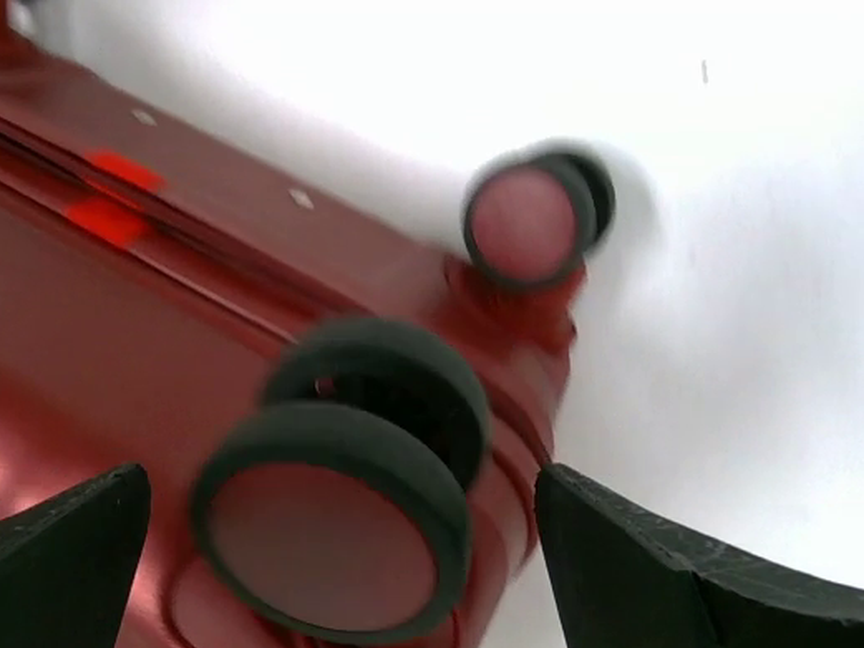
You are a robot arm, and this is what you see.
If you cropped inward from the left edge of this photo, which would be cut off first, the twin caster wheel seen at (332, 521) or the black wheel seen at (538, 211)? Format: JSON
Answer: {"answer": "the twin caster wheel"}
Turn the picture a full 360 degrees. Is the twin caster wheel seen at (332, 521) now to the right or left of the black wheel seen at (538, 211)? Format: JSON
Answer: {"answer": "left"}
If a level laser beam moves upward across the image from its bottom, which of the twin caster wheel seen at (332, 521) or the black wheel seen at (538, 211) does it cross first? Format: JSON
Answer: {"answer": "the twin caster wheel"}
